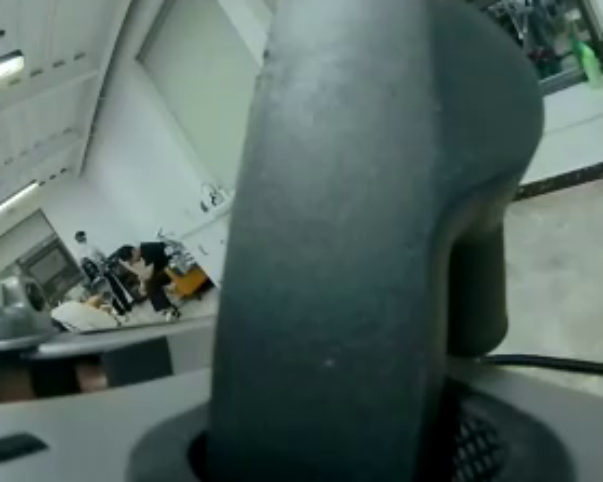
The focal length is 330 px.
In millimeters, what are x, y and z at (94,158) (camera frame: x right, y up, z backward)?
(-3417, 1215, -4906)

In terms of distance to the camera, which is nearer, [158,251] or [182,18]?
[182,18]

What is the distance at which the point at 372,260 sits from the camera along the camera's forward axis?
0.06 metres

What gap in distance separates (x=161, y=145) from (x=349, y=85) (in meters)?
3.73

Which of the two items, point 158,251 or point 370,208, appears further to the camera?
point 158,251

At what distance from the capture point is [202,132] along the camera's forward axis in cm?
300.8

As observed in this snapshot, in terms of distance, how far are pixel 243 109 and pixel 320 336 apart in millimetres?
2696

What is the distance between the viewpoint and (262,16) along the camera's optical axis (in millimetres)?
1809

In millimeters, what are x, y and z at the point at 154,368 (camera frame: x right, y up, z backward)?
(-69, -60, -149)

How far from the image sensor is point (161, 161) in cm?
349.9

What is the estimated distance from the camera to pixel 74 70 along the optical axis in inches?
110.66

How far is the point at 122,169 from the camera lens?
4325 millimetres

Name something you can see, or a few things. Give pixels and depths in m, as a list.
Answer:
- black nozzle [359,167]: 0.054 m

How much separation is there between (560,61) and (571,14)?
10.04 inches

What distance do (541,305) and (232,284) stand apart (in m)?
1.27

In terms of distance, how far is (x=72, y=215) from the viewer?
5.26 meters

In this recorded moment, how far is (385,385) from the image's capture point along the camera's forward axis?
0.184 feet
